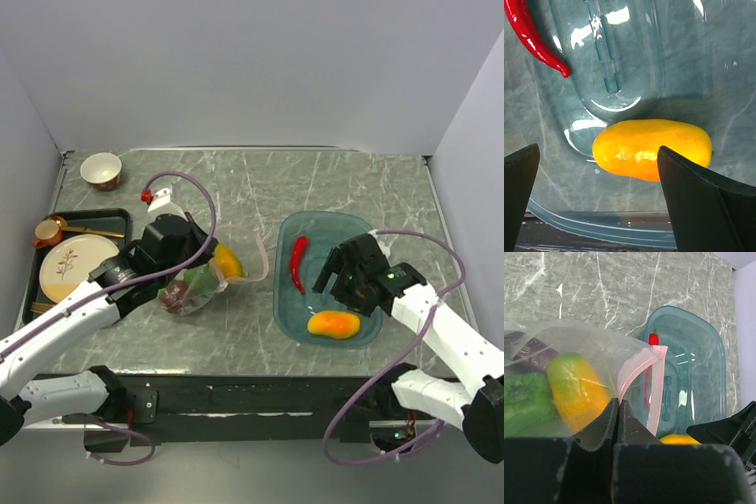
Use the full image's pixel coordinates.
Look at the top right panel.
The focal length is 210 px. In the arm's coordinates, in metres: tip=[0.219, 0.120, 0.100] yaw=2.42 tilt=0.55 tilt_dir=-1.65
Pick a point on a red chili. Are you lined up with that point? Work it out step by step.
Red chili: pixel (529, 31)
Where the gripper would land: (628, 107)
Offset right in the image: about -0.099 m
Offset up in the image: about 0.077 m
Image right, in the arm's axes = (cos(yaw), sin(yaw)) = (cos(2.42), sin(2.42)) = (-0.751, 0.661)
Image up, in the arm's axes = (-sin(yaw), cos(yaw)) = (-0.661, -0.751)
Move = offset right * image right + offset up * image up = -0.099 * (-0.751, 0.661) + 0.077 * (-0.661, -0.751) = (0.023, -0.123) m
Goal = tip + move = (0.219, 0.120) + (0.023, -0.123) = (0.242, -0.003) m
Distance to move = sqrt(0.023^2 + (-0.123)^2) = 0.125 m
Lined up (within 0.02 m)? 0.125 >= 0.02, so no
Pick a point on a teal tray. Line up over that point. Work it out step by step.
Teal tray: pixel (589, 223)
Where the gripper would land: (628, 107)
Offset right in the image: about -0.054 m
Offset up in the image: about -0.205 m
Image right, in the arm's axes = (cos(yaw), sin(yaw)) = (cos(2.42), sin(2.42)) = (-0.751, 0.661)
Image up, in the arm's axes = (-sin(yaw), cos(yaw)) = (-0.661, -0.751)
Move = offset right * image right + offset up * image up = -0.054 * (-0.751, 0.661) + (-0.205) * (-0.661, -0.751) = (0.176, 0.118) m
Goal = tip + move = (0.219, 0.120) + (0.176, 0.118) = (0.395, 0.238) m
Distance to move = sqrt(0.176^2 + 0.118^2) = 0.212 m
Lined up to begin with (within 0.02 m)? 0.212 >= 0.02, so no
